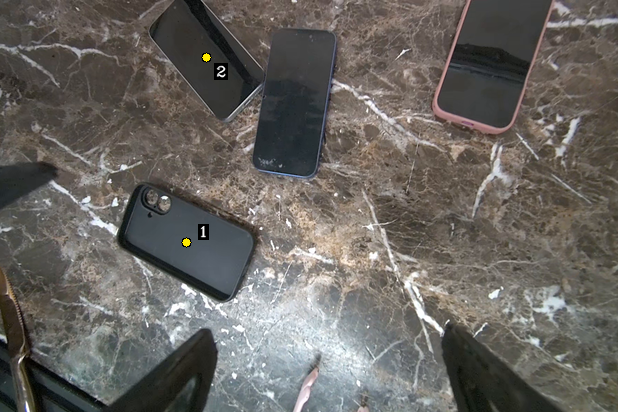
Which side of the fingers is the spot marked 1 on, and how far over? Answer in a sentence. In the left-right direction, the spot marked 1 is displaced from the claw by 0.153 m left.
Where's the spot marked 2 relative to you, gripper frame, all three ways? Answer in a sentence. To land the fingertips on the spot marked 2, translate the gripper 0.134 m left, 0.110 m up and 0.241 m forward.
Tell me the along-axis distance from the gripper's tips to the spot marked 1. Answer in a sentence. Along the gripper's pointing direction, the spot marked 1 lies ahead of the fingertips by 0.149 m.
